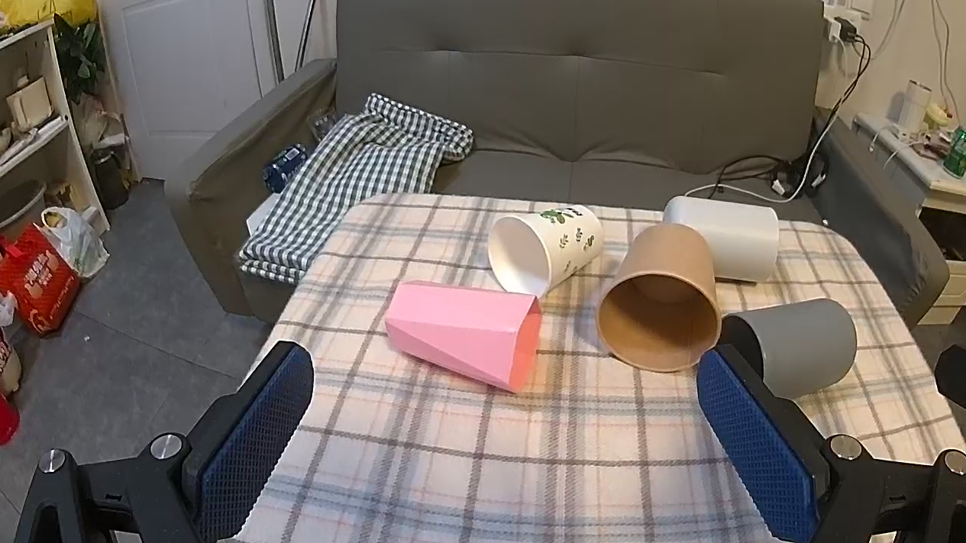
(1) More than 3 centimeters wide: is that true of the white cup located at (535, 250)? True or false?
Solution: true
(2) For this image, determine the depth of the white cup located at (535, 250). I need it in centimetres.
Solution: 36.1
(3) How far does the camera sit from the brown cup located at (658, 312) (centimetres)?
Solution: 36.5
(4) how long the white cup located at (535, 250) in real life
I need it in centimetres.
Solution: 9.7
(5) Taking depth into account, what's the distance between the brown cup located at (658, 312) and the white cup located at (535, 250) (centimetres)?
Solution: 11.5
